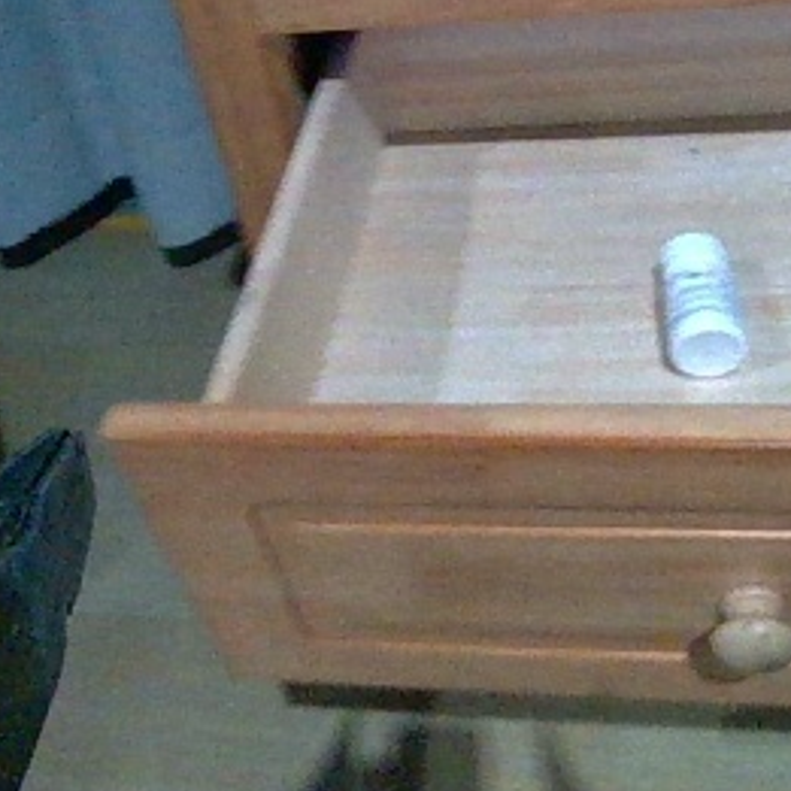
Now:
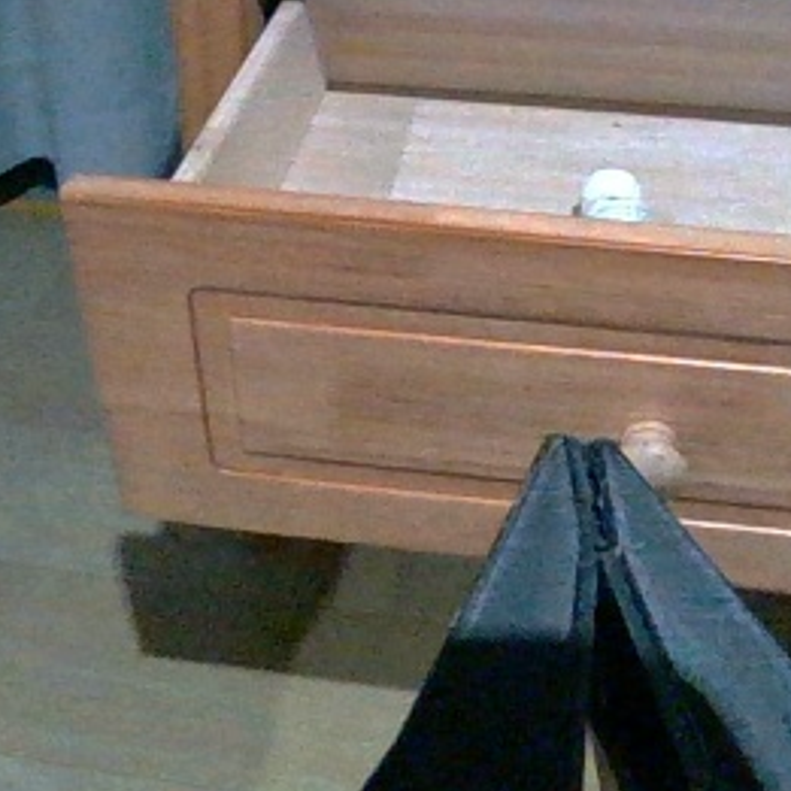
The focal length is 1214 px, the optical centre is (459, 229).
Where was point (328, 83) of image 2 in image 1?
[386, 137]
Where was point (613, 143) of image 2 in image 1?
[692, 177]
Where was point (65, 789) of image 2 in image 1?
out of view
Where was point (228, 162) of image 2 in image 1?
[281, 305]
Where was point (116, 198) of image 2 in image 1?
[159, 434]
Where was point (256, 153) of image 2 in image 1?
[310, 272]
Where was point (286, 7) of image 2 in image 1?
[324, 89]
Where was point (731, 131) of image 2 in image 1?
out of view
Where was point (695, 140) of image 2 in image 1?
[781, 161]
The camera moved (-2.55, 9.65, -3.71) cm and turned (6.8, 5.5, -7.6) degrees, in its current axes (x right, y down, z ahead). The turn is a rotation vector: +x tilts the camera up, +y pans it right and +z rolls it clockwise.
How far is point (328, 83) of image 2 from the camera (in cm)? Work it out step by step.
In image 1: (386, 137)
Lens distortion: small
With the camera's turn undone = (386, 137) rotated by (-6.8, -5.5, 7.6) degrees = (272, 264)
Disparity in y = 264 - 83 = 181 px
Pixels from centre = 264 - 229 = 35 px
Depth = (focal length · move down - pixels from centre · move ahead) / disparity = (1214 · 9.65 - 35 · (-3.71)) / 181 = (11715.1 - (-129.85)) / 181 = 11844.95 / 181 = 65.4 cm
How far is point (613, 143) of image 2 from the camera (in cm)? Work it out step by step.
In image 1: (692, 177)
Lens distortion: small
With the camera's turn undone = (692, 177) rotated by (-6.8, -5.5, 7.6) degrees = (569, 344)
Disparity in y = 344 - 143 = 201 px
Pixels from centre = 344 - 229 = 115 px
Depth = (focal length · move down - pixels from centre · move ahead) / disparity = (1214 · 9.65 - 115 · (-3.71)) / 201 = (11715.1 - (-426.65)) / 201 = 12141.75 / 201 = 60.4 cm
